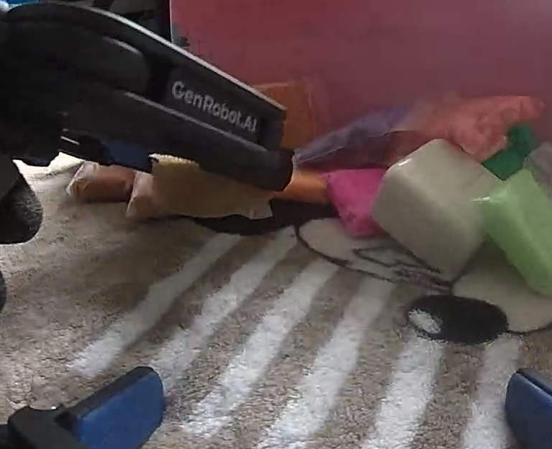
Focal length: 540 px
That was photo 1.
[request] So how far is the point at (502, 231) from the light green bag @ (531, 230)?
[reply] 0.010 meters
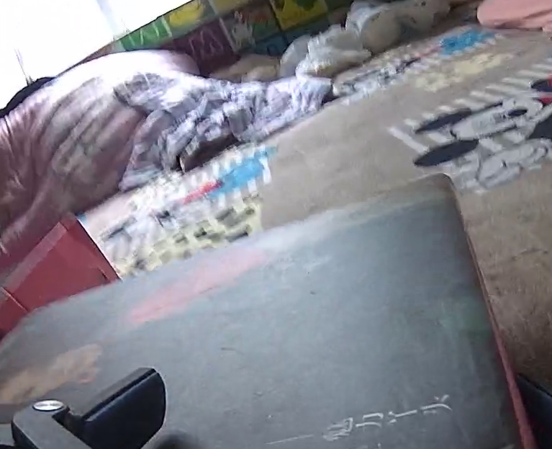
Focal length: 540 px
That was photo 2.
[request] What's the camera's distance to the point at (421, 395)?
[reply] 0.103 meters
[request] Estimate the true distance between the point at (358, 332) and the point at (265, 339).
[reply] 0.028 meters
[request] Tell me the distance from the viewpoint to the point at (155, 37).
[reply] 1.588 meters
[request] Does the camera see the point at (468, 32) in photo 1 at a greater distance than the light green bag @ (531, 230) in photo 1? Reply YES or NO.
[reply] YES
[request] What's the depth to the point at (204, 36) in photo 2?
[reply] 1.599 meters
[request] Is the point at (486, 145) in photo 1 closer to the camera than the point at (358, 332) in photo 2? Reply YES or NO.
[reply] NO
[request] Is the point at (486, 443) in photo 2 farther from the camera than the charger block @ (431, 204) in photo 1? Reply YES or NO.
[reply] NO
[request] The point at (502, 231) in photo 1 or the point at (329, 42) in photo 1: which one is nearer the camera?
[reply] the point at (502, 231) in photo 1
